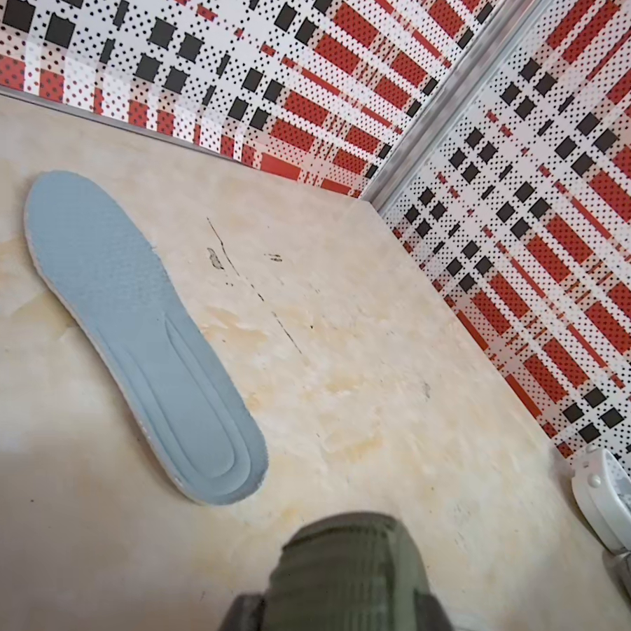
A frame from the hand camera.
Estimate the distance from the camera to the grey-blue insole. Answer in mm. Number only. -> 292
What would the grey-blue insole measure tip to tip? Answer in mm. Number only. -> 233
